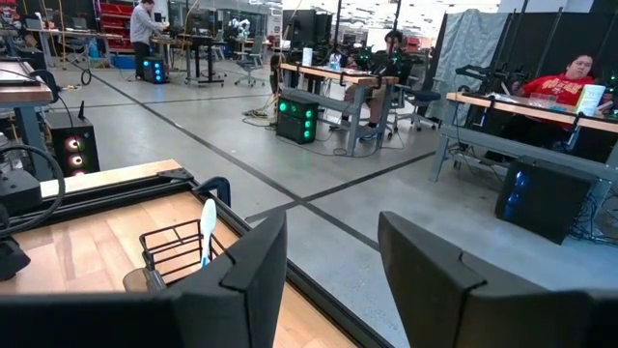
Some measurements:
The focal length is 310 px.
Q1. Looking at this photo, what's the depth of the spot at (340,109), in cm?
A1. 339.3

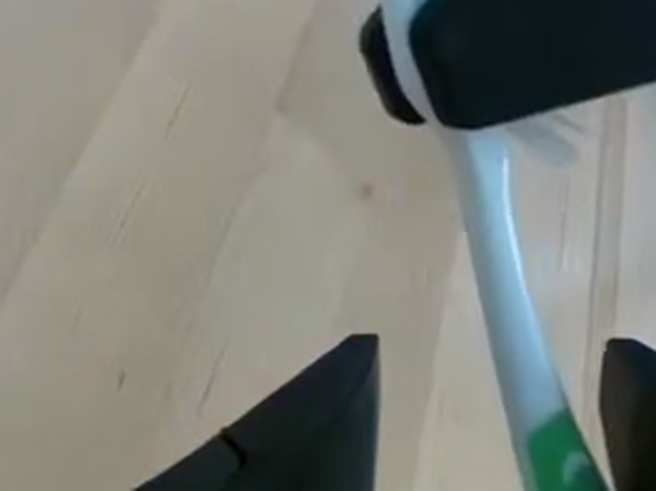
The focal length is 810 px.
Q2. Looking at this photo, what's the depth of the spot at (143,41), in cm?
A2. 24.5

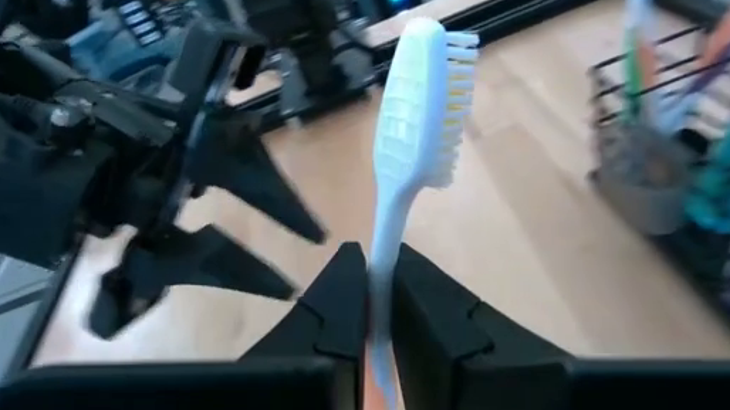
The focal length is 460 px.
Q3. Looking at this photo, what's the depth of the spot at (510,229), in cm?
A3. 35.7

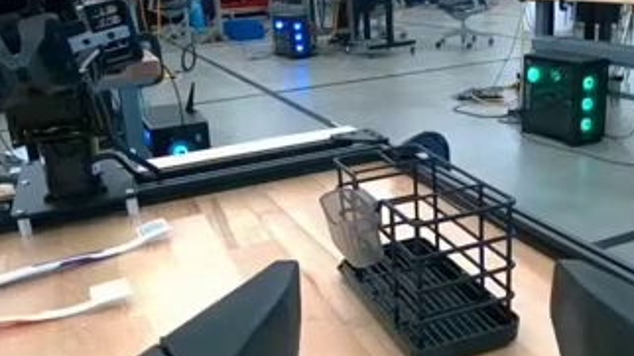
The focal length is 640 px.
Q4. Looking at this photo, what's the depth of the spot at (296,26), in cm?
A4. 605.6

